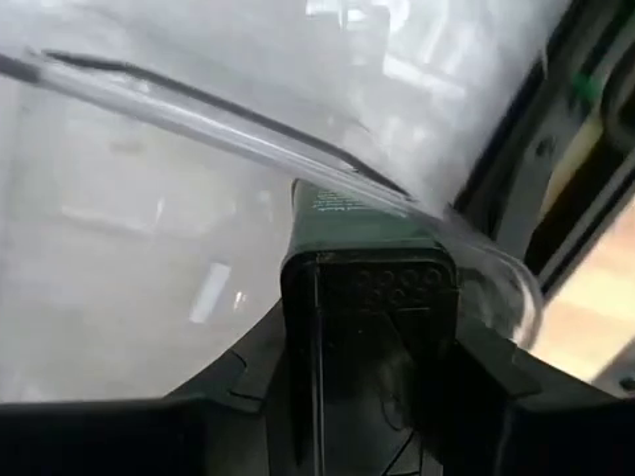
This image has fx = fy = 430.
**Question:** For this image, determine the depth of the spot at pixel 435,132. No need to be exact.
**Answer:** Somewhere near 19 centimetres.

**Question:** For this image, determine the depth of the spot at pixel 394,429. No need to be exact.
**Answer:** Somewhere near 8 centimetres.

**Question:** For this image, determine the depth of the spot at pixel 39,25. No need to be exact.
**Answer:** Somewhere near 15 centimetres.

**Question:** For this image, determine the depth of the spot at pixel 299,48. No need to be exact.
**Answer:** Somewhere near 16 centimetres.

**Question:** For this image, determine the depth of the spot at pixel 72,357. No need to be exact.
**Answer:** Somewhere near 23 centimetres.

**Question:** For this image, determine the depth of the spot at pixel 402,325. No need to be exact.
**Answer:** Somewhere near 7 centimetres.

